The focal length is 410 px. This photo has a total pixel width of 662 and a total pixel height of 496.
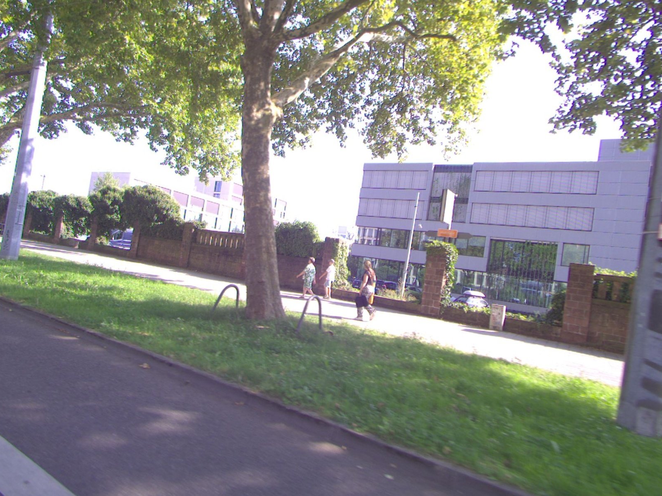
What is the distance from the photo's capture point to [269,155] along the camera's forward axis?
8.36m

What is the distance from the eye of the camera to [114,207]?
27197 millimetres

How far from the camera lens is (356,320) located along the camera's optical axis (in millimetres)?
11420

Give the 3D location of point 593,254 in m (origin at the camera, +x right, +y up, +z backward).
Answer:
(27.02, -0.65, -41.65)

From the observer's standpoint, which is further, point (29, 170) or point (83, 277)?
point (29, 170)

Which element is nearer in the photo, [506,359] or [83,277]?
[506,359]

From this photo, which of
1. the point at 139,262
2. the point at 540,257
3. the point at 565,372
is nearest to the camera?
the point at 565,372

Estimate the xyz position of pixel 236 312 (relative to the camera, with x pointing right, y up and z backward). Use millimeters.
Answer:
(-1873, -1238, -8068)

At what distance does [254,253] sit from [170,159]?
17032 millimetres

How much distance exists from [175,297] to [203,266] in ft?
39.6

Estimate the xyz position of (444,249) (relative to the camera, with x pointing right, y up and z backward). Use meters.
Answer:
(4.26, -0.07, -15.30)

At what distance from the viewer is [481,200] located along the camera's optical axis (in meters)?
48.1

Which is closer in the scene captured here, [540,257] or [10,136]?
[10,136]

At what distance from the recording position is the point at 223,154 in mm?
23433

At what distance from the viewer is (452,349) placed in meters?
8.31

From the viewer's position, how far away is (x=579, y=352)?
11.3m

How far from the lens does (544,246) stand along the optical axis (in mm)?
44090

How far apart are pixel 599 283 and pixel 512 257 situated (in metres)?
35.0

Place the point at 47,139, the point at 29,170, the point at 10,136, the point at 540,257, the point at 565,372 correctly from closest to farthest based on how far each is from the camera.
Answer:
1. the point at 565,372
2. the point at 29,170
3. the point at 10,136
4. the point at 47,139
5. the point at 540,257

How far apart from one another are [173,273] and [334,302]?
7747 millimetres

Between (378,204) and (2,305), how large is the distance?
50199mm

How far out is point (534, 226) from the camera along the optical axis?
44.9m

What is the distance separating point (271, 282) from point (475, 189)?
45376 millimetres
